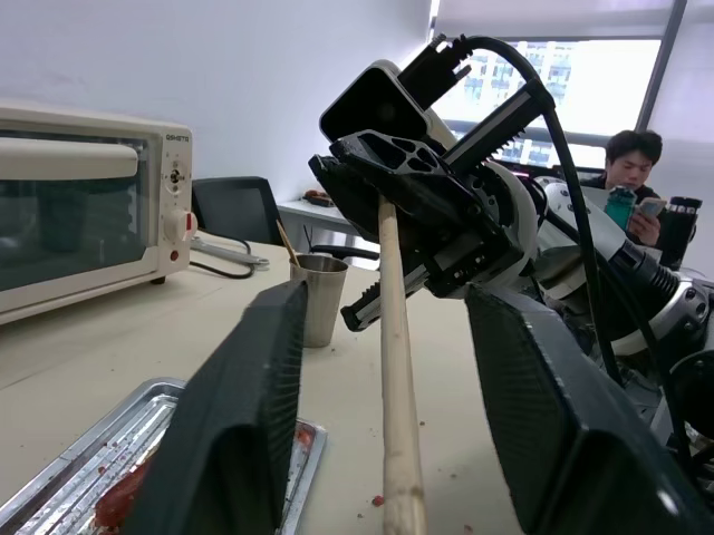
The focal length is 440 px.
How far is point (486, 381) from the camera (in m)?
0.091
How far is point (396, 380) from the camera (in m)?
0.084
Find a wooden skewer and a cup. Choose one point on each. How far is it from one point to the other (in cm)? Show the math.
Wooden skewer: at (405, 512), depth ≈ 6.5 cm
Cup: at (324, 272), depth ≈ 45.3 cm
Gap across the image ≈ 5.0 cm
Depth gap = 45.3 - 6.5 = 38.8 cm
Straight-line distance = √(gap across the image² + depth gap²) = √(5.0² + 38.8²) = 39.1 cm
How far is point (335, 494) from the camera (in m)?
0.270
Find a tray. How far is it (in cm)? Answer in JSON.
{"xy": [56, 504], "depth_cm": 22.9}
